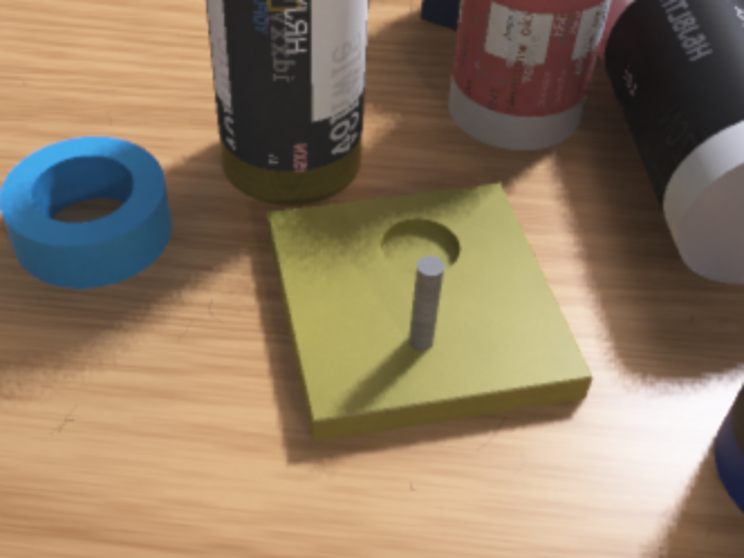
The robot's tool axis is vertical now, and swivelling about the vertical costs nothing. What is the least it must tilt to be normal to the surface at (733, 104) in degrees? 27
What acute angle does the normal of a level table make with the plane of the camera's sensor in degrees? 47
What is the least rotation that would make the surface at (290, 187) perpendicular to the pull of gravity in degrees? 90
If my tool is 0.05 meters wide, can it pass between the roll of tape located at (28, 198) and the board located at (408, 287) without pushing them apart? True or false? false
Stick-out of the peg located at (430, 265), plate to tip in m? 0.03
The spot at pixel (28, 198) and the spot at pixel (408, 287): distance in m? 0.12
